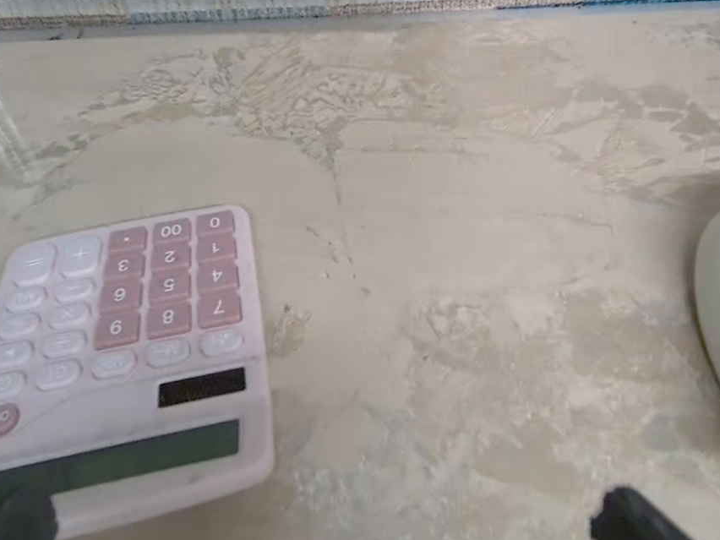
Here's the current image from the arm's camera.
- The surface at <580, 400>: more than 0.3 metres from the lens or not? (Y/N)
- N
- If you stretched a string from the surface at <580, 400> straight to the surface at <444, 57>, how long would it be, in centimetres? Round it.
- Around 22 centimetres.
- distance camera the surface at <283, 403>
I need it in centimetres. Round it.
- Estimated at 24 centimetres.
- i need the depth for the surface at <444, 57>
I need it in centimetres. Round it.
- 37 centimetres or so.
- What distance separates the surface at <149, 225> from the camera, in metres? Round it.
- 0.28 metres from the camera.
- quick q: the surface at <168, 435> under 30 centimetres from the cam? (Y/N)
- Y
